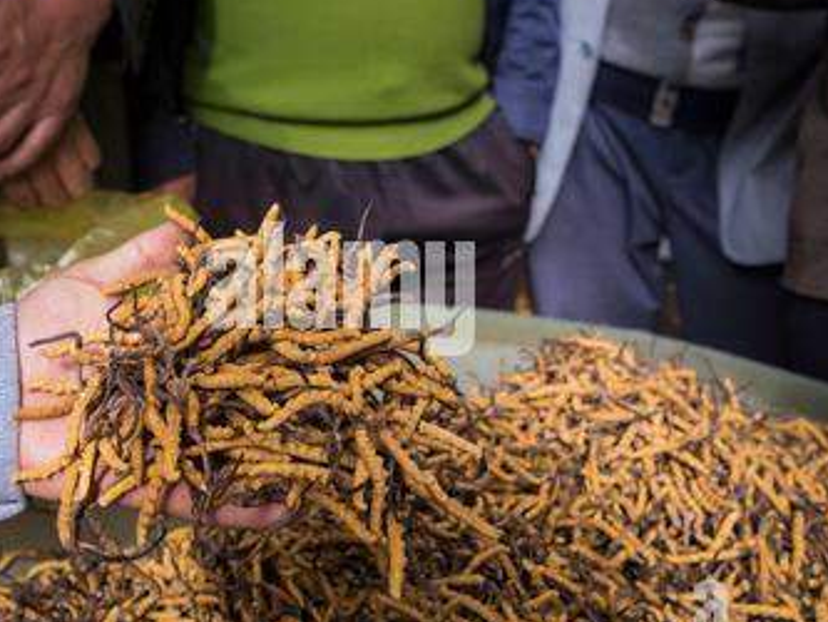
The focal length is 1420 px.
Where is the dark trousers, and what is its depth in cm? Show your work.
Pixel: (384, 197)
Edge pixels: (197, 177), (525, 212)
Apparent size = √((525 − 197)² + (212 − 177)²) = 330 px
Actual size ≈ 38.0 cm
Depth = focal length × actual size / apparent size = 1420 × 38.0 / 330 = 163.5 cm
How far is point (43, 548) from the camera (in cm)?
158.1
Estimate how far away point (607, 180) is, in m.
2.055
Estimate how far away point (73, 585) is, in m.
1.528
